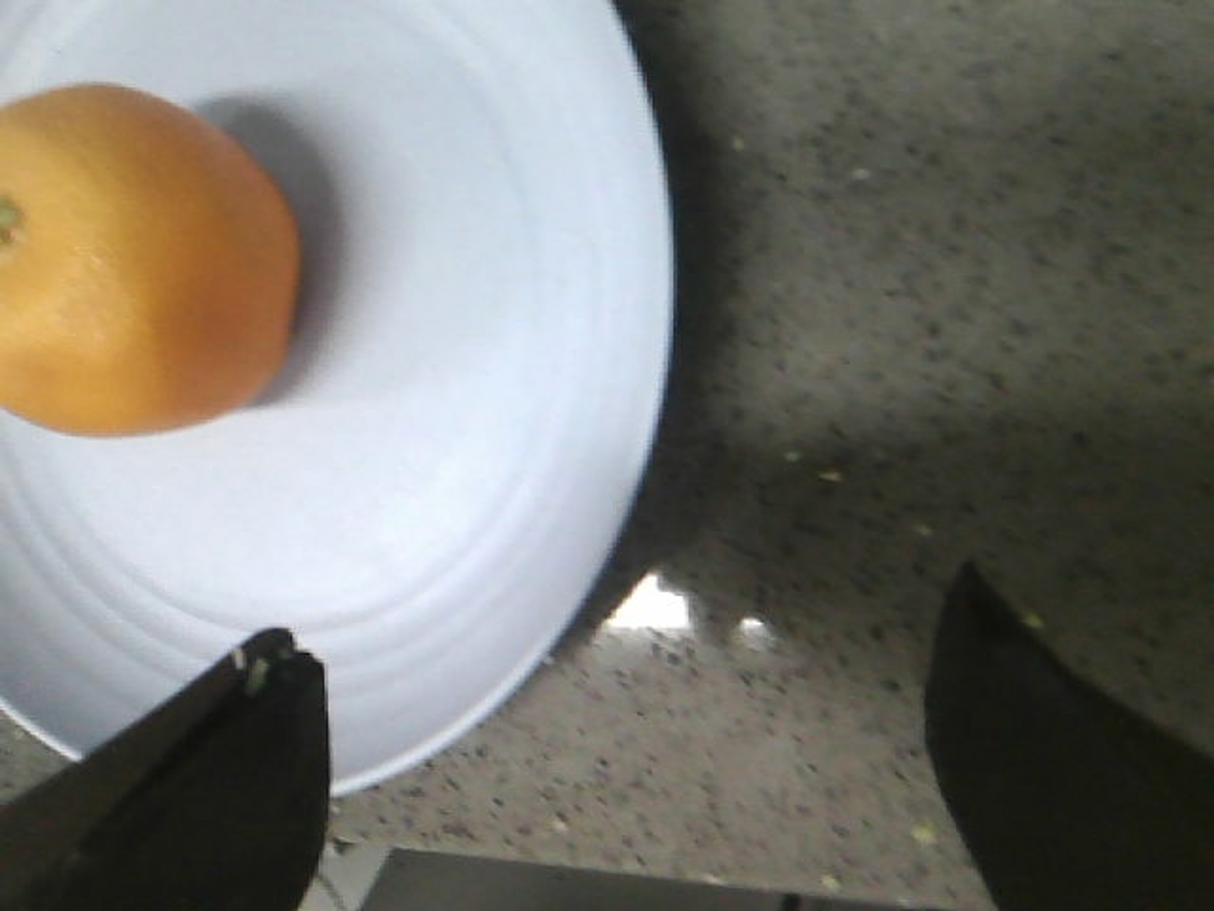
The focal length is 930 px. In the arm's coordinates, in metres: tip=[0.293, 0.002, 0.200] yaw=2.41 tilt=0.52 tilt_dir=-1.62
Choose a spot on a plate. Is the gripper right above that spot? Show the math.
Plate: at (458, 437)
Where the gripper would land: (762, 593)
Gap right in the image ≈ -0.070 m
Gap up in the image ≈ 0.036 m
Image right, in the arm's axes = (cos(yaw), sin(yaw)) = (cos(2.41), sin(2.41)) = (-0.744, 0.668)
Image up, in the arm's axes = (-sin(yaw), cos(yaw)) = (-0.668, -0.744)
Move = gap right × image right + gap up × image up = -0.070 × (-0.744, 0.668) + 0.036 × (-0.668, -0.744) = (0.028, -0.074) m
Goal = tip + move = (0.293, 0.002) + (0.028, -0.074) = (0.321, -0.072) m
Distance to move = √(0.028² + (-0.074)²) = 0.079 m
Lined up (within 0.02 m)? 0.079 ≥ 0.02, so no
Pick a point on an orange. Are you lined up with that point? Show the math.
Orange: at (133, 266)
Where the gripper would land: (762, 593)
Gap right in the image ≈ -0.107 m
Gap up in the image ≈ 0.068 m
Image right, in the arm's axes = (cos(yaw), sin(yaw)) = (cos(2.41), sin(2.41)) = (-0.744, 0.668)
Image up, in the arm's axes = (-sin(yaw), cos(yaw)) = (-0.668, -0.744)
Move = gap right × image right + gap up × image up = -0.107 × (-0.744, 0.668) + 0.068 × (-0.668, -0.744) = (0.034, -0.122) m
Goal = tip + move = (0.293, 0.002) + (0.034, -0.122) = (0.327, -0.120) m
Distance to move = √(0.034² + (-0.122)²) = 0.127 m
Lined up (within 0.02 m)? 0.127 ≥ 0.02, so no
